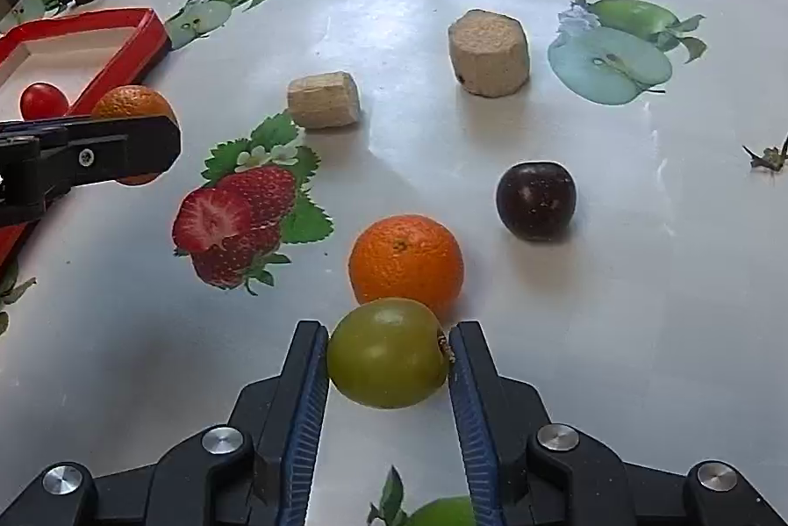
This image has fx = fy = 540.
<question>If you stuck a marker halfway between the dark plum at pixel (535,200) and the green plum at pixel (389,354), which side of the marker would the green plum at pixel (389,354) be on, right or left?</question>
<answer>Left.</answer>
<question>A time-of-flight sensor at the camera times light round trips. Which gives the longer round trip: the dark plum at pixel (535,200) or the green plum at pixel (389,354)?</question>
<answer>The dark plum.</answer>
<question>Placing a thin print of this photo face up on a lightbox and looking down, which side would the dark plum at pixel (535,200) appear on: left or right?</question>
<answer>Right.</answer>
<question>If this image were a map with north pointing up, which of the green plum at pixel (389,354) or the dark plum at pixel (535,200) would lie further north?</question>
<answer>The dark plum.</answer>
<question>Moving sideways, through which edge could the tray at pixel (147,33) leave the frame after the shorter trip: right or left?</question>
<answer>Left.</answer>
